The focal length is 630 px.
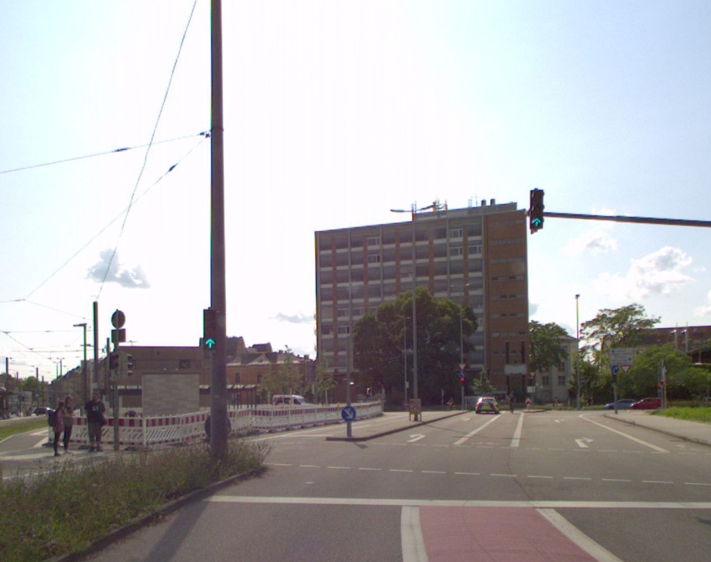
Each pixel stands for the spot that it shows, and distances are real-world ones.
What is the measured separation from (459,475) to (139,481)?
6541 mm

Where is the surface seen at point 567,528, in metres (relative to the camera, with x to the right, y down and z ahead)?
(2.49, 2.90, 7.32)

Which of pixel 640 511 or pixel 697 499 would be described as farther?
pixel 697 499

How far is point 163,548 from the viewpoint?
586 centimetres

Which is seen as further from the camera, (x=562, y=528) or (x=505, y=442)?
(x=505, y=442)

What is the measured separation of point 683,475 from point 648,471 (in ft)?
2.14

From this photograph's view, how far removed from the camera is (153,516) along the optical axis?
7.15 m

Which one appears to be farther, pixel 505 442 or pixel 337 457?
pixel 505 442

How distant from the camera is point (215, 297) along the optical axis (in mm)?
12502

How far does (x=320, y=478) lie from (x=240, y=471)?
1533mm

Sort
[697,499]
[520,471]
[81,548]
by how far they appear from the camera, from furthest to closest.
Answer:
[520,471] > [697,499] > [81,548]

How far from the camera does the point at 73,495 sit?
6.77 m

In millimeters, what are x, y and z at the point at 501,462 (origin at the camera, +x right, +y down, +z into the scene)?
(3408, 4257, 14797)

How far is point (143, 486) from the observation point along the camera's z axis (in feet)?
26.1

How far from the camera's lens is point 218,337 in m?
12.3

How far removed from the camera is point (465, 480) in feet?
37.5

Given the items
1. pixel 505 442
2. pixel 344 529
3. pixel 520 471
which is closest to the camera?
pixel 344 529

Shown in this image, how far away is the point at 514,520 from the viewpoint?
25.2 feet

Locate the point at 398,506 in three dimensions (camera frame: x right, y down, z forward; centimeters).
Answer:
(58, 309, 847)

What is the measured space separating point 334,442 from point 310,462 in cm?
646

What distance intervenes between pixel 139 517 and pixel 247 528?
1.24 meters

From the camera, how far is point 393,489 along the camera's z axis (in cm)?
1019

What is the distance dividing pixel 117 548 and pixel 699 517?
7.24 meters
